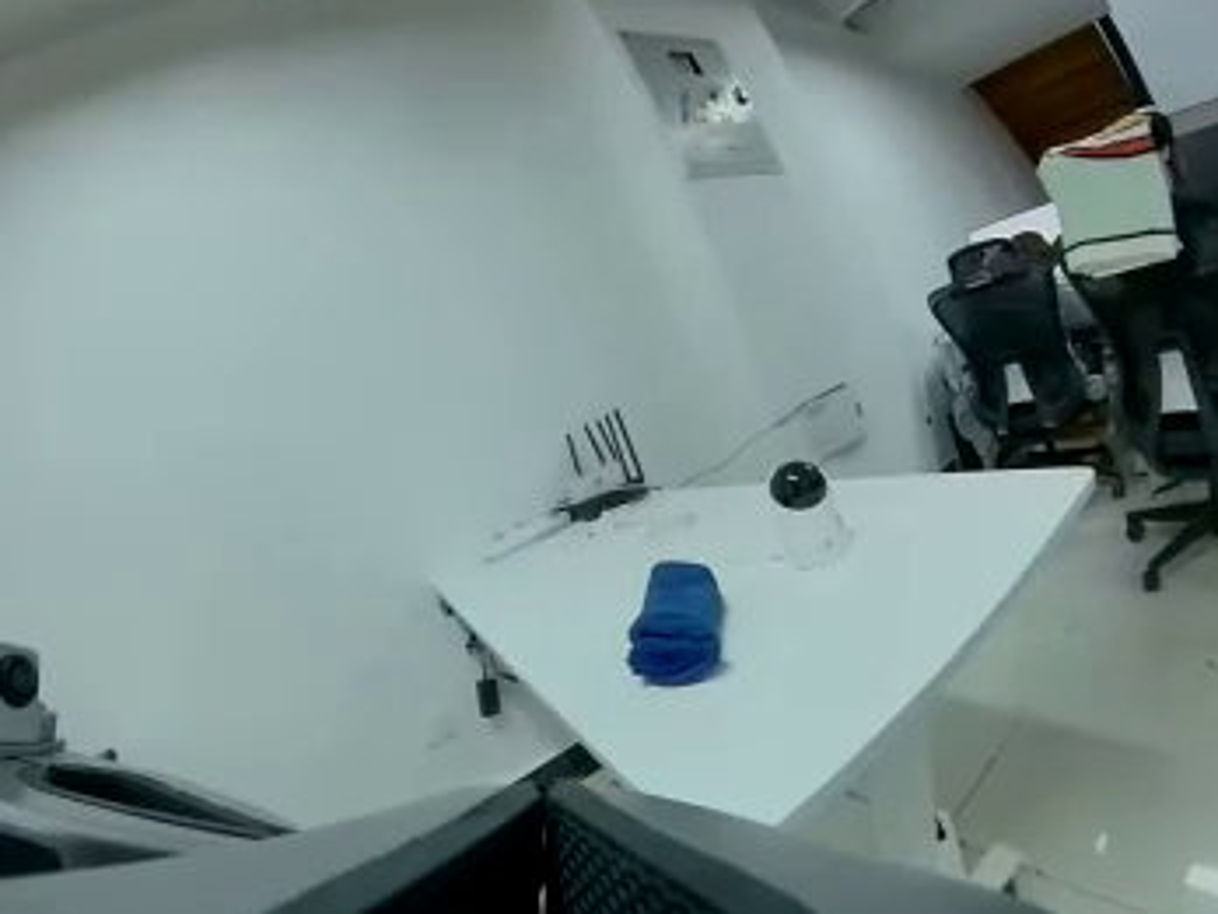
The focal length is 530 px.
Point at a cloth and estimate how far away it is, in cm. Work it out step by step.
Location: (677, 621)
Endpoints: (635, 623), (722, 623)
Size in the image = 722 − 635 = 87 px
Actual size ≈ 7.7 cm
Distance = focal length × actual size / size in the image = 530 × 7.7 / 87 = 46.9 cm
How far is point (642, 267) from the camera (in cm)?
161.1
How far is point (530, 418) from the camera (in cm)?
146.9
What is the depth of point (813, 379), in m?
1.614
